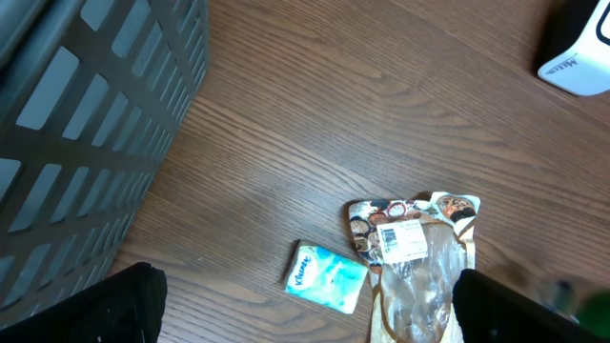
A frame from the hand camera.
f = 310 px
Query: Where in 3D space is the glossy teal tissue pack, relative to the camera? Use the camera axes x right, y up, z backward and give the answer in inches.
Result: (0.8, -4.1, -12.2)
